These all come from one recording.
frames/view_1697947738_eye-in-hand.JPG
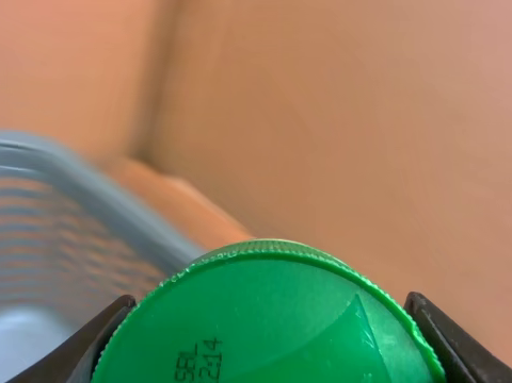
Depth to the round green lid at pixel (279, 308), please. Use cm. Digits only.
6.1

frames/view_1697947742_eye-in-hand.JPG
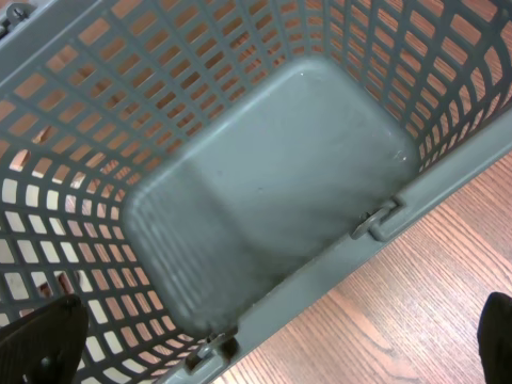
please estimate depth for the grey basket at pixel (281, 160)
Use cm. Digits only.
44.7

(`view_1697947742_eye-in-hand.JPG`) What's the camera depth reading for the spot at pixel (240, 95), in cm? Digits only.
46.1

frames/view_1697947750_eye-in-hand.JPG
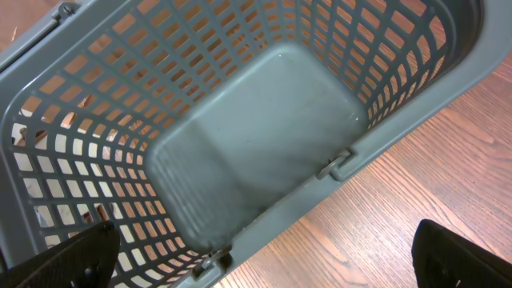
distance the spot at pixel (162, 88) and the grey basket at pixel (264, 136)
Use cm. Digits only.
18.4

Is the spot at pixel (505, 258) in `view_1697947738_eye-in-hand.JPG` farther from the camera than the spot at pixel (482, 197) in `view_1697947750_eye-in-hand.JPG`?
Yes

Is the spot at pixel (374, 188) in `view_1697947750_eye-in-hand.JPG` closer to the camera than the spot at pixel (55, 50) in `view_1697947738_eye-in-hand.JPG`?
Yes

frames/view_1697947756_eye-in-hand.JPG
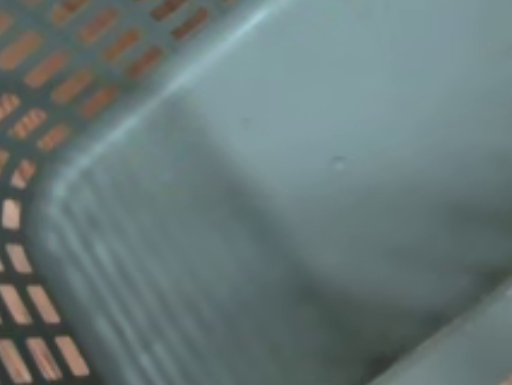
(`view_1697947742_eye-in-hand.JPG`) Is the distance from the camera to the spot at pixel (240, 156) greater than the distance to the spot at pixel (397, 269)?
Yes

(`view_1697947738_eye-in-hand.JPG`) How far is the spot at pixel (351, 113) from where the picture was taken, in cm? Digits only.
51.9

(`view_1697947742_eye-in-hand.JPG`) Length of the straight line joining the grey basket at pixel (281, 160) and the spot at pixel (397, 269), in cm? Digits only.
19.4

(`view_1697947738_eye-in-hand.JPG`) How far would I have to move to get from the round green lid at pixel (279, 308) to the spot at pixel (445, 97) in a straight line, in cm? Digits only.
48.4

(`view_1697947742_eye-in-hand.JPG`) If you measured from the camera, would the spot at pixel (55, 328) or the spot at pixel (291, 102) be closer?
spot at pixel (55, 328)

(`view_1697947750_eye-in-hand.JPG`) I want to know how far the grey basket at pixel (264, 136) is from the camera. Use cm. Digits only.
45.3

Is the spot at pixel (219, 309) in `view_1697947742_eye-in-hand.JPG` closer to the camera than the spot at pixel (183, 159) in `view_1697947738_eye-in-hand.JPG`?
Yes

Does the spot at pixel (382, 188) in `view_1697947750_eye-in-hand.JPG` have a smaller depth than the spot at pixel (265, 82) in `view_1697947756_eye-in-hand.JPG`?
Yes

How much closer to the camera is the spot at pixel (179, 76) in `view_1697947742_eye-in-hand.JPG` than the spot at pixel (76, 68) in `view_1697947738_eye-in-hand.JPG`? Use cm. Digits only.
17.8

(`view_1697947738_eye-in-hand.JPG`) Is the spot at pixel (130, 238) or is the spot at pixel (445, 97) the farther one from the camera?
spot at pixel (445, 97)

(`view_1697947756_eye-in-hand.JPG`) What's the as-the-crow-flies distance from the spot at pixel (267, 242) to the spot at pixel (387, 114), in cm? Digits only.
10.2

